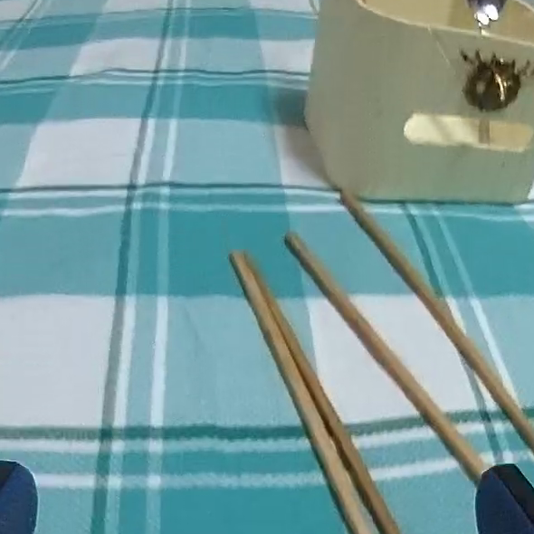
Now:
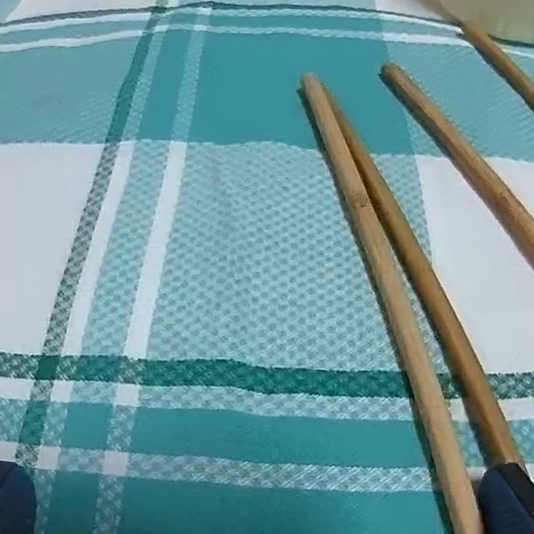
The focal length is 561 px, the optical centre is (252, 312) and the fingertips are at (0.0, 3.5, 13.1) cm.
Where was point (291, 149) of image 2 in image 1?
[230, 299]
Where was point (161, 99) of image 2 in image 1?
[147, 265]
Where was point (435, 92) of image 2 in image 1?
[320, 252]
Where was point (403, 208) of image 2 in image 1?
[297, 335]
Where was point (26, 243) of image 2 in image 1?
[78, 362]
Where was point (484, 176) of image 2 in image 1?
[348, 310]
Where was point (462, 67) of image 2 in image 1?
[339, 229]
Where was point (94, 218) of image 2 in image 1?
[118, 347]
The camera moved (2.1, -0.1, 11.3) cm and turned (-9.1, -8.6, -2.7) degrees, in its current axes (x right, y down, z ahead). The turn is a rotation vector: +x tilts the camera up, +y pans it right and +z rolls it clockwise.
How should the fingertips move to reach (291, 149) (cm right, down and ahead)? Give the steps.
Match in image 1: (230, 299)
Lens distortion: too large to triangulate
Estimated depth ≈ 16.6 cm
Right of the camera ≈ 1.2 cm
Down from the camera ≈ -5.0 cm
From the fingertips = (right, down, depth) − fingertips = (1.2, -5.0, 16.6) − (0.0, 3.5, 13.1) = (1.2, -8.5, 3.5) cm
Would the fingertips close on that exact spot? no
